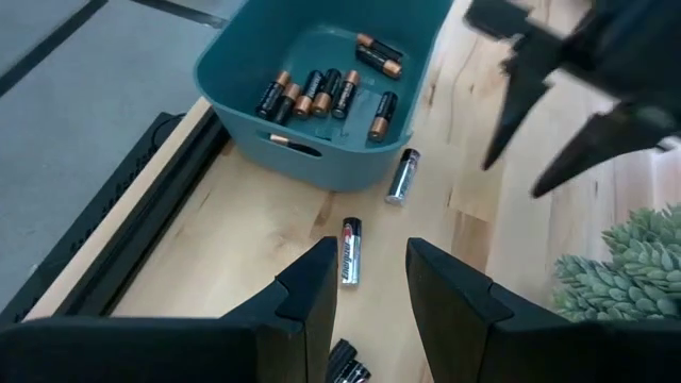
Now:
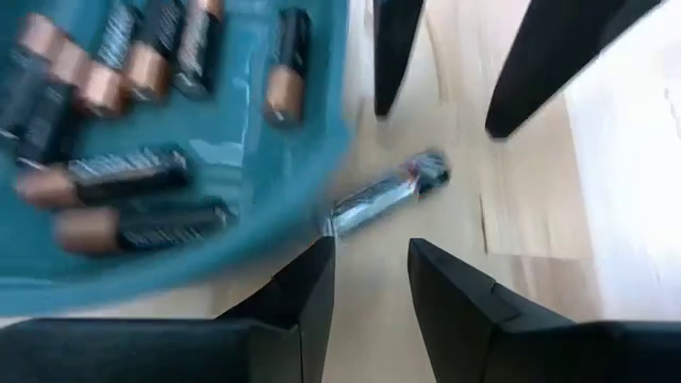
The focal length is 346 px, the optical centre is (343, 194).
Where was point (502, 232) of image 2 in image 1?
[457, 200]
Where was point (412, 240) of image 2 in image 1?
on the gripper
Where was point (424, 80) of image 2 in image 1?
[442, 130]
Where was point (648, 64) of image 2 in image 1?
[554, 153]
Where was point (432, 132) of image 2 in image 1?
[439, 153]
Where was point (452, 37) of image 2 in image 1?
[462, 115]
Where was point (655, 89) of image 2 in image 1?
hidden
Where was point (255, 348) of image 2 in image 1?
on the gripper
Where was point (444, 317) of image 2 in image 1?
on the gripper
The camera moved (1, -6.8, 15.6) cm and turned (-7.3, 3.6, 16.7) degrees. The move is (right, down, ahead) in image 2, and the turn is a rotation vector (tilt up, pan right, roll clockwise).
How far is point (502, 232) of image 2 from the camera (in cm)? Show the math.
In image 1: (457, 200)
Lens distortion: small
Corrected for the turn = (457, 200) rotated by (7.3, -3.6, -16.7) degrees = (425, 127)
Parallax in y = 127 - 232 = -105 px
Pixels from centre = 127 - 194 = -67 px
Depth = (focal length * move down - pixels from centre * move ahead) / parallax = (346 * (-6.8) - (-67) * 15.6) / (-105) = (-2352.8 - (-1045.2)) / (-105) = -1307.6 / (-105) = 12.5 cm
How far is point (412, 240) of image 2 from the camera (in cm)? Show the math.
In image 1: it moves with the camera, so can't triangulate
Depth by eye ≈ 10.5 cm
